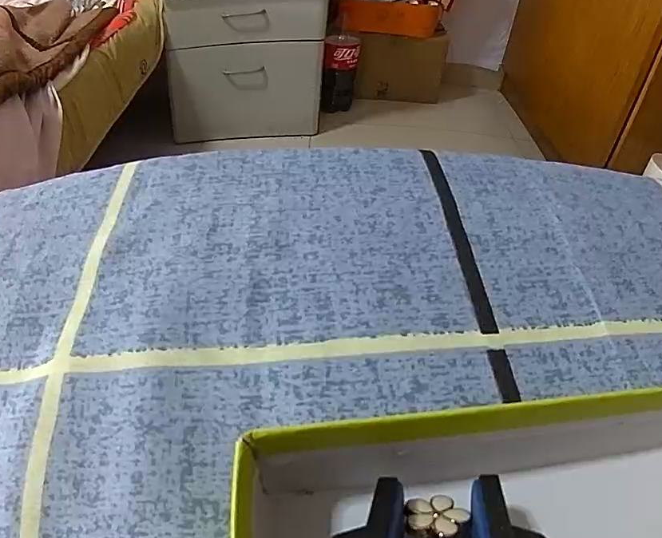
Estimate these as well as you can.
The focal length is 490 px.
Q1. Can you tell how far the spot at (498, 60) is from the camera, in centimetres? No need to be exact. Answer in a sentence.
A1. The distance between the lens and the spot at (498, 60) is 156 cm.

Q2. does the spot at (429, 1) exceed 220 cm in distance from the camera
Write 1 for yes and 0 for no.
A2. 0

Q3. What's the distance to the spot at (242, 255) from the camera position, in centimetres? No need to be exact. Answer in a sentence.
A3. In this image, the depth of the spot at (242, 255) is roughly 19 cm.

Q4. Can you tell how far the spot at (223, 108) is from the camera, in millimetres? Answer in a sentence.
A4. From where the picture was taken, the spot at (223, 108) is about 1199 mm away.

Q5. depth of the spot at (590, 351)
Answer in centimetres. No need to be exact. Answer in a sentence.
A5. The distance from the camera to the spot at (590, 351) is 16 cm.

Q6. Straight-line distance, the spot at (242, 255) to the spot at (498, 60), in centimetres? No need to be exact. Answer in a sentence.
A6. Measured point to point, the spot at (242, 255) and the spot at (498, 60) are 166 cm apart.

